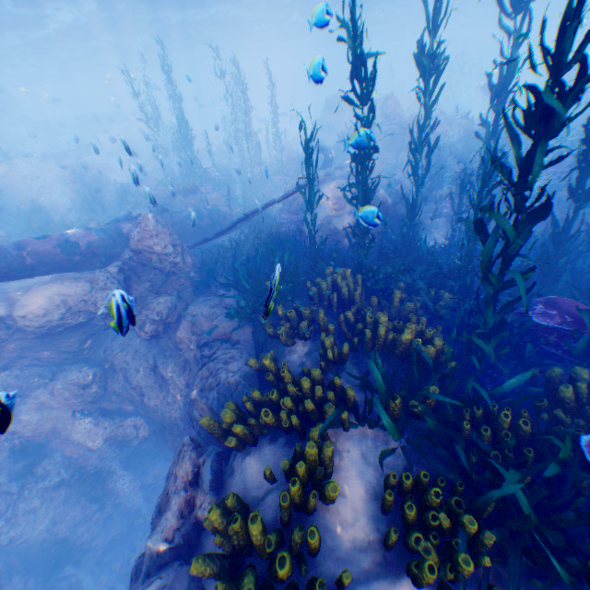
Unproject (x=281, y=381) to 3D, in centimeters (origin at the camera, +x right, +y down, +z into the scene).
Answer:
(-22, 140, 480)

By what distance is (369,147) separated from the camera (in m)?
5.58

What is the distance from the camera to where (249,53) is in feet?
159

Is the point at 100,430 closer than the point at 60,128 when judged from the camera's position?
Yes

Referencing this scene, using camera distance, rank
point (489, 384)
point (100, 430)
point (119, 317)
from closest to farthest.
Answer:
point (119, 317)
point (489, 384)
point (100, 430)

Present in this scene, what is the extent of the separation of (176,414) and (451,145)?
17.8 meters

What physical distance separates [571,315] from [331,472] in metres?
4.82

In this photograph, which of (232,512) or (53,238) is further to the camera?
(53,238)

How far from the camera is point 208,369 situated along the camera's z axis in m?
6.18

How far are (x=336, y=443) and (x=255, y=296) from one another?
481cm

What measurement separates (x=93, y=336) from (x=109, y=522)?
7675mm

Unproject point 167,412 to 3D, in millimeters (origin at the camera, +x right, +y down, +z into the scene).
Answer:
(-3811, 3508, 8805)

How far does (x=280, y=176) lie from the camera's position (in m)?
19.6

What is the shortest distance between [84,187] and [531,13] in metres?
65.7

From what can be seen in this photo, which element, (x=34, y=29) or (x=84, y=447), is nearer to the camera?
(x=84, y=447)

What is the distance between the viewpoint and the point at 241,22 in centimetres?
3145

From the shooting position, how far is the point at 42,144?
37.8 meters

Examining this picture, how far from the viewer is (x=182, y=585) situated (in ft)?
11.2

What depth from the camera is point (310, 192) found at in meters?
7.25

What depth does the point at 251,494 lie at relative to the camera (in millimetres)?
3721

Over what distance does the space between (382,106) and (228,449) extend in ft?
76.2

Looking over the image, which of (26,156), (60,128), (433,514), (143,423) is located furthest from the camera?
(60,128)

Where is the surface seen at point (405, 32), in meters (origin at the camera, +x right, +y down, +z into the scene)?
(17.57, -41.84, 47.06)
